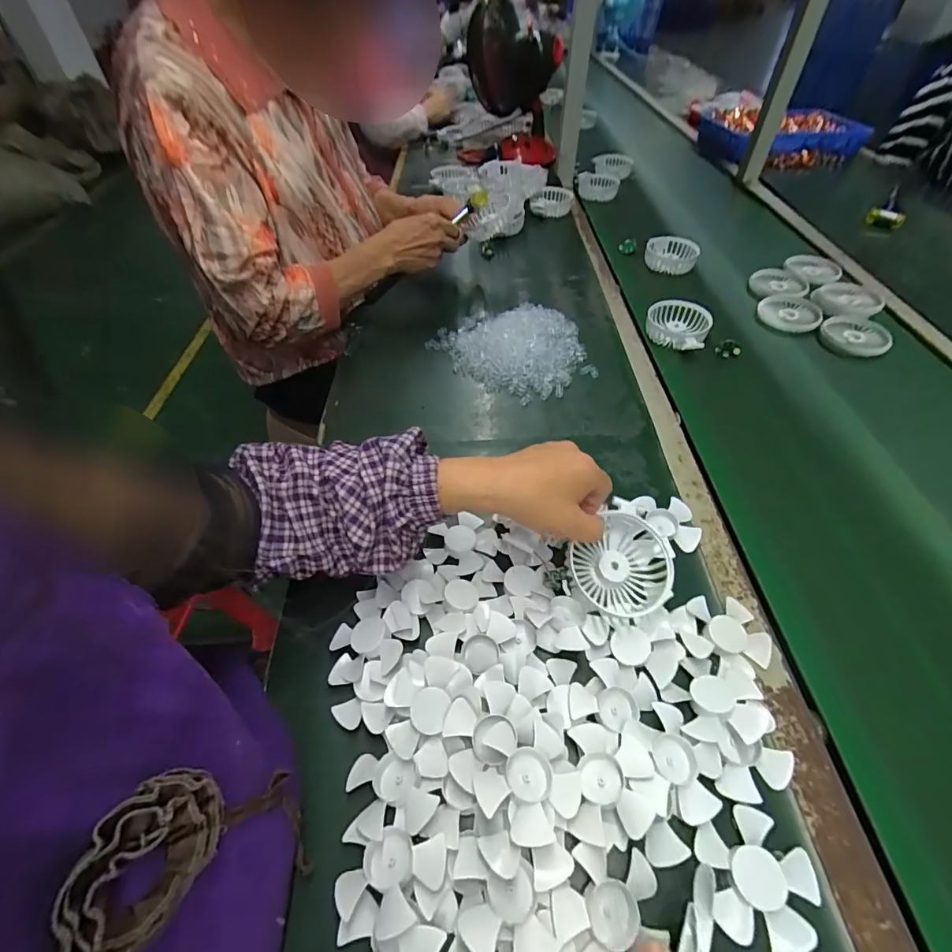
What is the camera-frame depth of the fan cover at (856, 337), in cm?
71.6
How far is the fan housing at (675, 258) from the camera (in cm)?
87.3
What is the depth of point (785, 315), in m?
0.75
